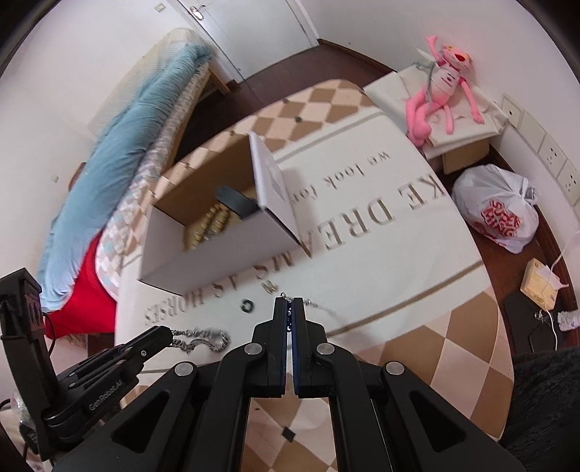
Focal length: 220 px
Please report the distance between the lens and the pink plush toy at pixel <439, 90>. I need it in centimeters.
Maybe 44.7 cm.
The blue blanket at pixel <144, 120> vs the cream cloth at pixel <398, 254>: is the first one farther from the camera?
Yes.
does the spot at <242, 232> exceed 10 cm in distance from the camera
Yes.
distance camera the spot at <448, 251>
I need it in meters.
It's 0.157 m away.
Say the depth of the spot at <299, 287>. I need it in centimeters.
Depth: 20.7 cm.
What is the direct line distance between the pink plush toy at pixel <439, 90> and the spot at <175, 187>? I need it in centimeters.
It comes to 76.4 cm.
